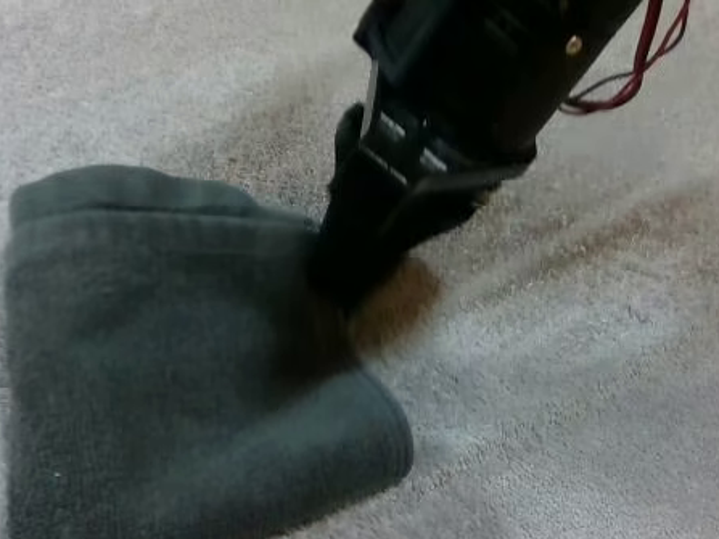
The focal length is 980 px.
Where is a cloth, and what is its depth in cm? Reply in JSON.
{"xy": [197, 414], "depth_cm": 36.0}
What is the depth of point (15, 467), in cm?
34.2
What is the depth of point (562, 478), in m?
0.391
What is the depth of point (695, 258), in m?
0.486
